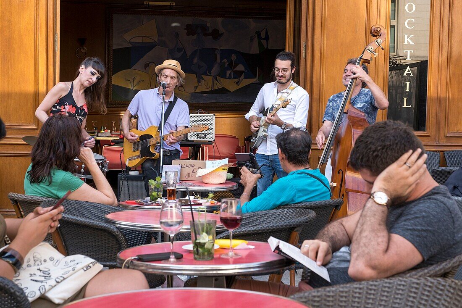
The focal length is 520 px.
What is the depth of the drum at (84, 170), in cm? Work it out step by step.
Edges: (73, 171), (108, 161)
Actual size across the view ≈ 38.6 cm
Apparent size = √((108 − 73)² + (171 − 161)²) = 36 px
Depth = focal length × actual size ÷ apparent size = 520 × 38.6 ÷ 36 = 557.6 cm
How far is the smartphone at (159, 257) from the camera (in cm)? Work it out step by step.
Edges: (136, 258), (183, 255)
Actual size across the view ≈ 16.4 cm
Apparent size = √((183 − 136)² + (258 − 255)²) = 47 px
Depth = focal length × actual size ÷ apparent size = 520 × 16.4 ÷ 47 = 181.4 cm
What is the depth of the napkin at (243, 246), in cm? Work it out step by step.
Edges: (233, 247), (255, 247)
Actual size across the view ≈ 8.3 cm
Apparent size = 255 − 233 = 22 px
Depth = focal length × actual size ÷ apparent size = 520 × 8.3 ÷ 22 = 196.2 cm
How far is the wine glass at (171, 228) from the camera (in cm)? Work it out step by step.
Edges: (171, 200), (171, 261)
Actual size across the view ≈ 22.0 cm
Apparent size = 261 − 200 = 61 px
Depth = focal length × actual size ÷ apparent size = 520 × 22.0 ÷ 61 = 187.5 cm
